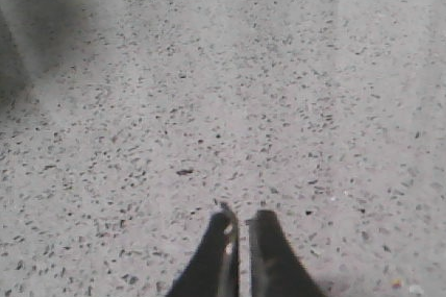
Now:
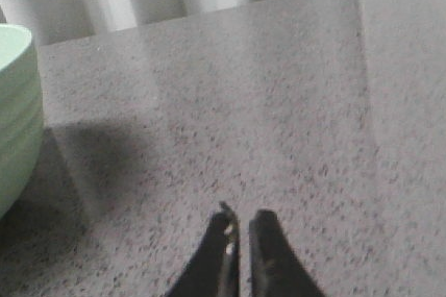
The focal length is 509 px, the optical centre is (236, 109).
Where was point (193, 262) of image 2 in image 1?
on the gripper
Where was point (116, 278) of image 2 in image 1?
[56, 134]
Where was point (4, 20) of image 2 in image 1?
out of view
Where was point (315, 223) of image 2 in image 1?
[274, 90]
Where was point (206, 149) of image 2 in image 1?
[164, 13]
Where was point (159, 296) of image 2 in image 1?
[103, 152]
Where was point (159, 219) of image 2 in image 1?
[108, 78]
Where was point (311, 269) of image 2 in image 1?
[266, 133]
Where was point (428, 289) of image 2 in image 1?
[385, 155]
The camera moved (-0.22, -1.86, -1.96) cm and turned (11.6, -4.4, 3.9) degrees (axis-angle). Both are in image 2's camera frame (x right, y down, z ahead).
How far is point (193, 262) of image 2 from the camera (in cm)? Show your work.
Same point in image 1: it moves with the camera, so can't triangulate
Depth: about 9.0 cm
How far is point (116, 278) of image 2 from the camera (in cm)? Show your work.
Same point in image 1: (56, 134)
Lens distortion: small
Corrected for the turn = (56, 134) rotated by (-11.6, 4.4, -3.9) degrees = (99, 249)
Disparity in y = 249 - 278 = -29 px
Pixels from centre = 249 - 109 = 140 px
Depth = (focal length * move down - pixels from centre * move ahead) / disparity = (509 * (-1.86) - 140 * (-1.96)) / (-29) = (-946.74 - (-274.4)) / (-29) = -672.34 / (-29) = 23.2 cm
